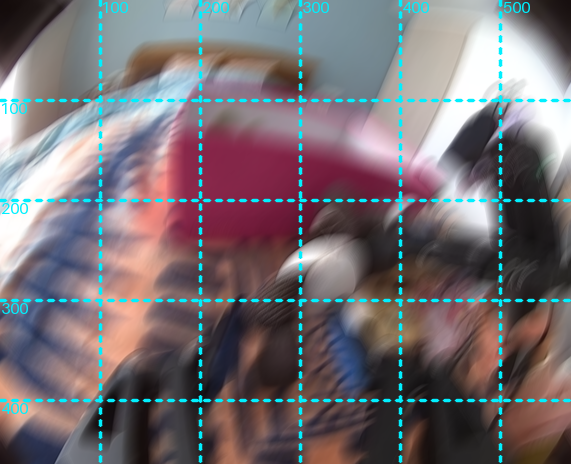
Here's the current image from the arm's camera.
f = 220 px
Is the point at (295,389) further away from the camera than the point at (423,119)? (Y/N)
N
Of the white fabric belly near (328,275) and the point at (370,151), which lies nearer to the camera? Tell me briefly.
The white fabric belly near (328,275) is the nearer one.
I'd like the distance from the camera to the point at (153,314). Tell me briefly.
The point at (153,314) sits about 13.4 cm away.
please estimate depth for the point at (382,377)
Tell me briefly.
Depth: 6.1 cm.
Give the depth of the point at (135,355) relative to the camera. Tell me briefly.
I'd estimate 11.0 cm.
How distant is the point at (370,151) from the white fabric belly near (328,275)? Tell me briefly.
approx 31.1 cm
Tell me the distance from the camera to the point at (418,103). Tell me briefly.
About 144.0 cm from the camera.
